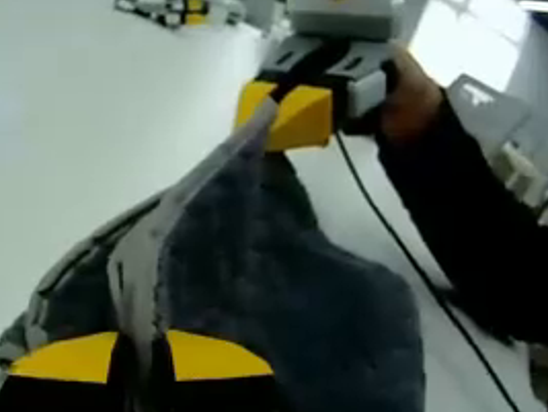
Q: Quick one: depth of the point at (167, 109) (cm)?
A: Approx. 50.5 centimetres.
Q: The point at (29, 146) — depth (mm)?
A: Approx. 298 millimetres.
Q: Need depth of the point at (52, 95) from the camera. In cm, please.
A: Approx. 38.9 centimetres.
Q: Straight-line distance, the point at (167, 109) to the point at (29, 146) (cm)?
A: Approx. 22.7 centimetres.
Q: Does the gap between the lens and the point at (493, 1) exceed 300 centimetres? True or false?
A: True.
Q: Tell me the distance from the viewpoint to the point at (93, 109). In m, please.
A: Approx. 0.408 metres.
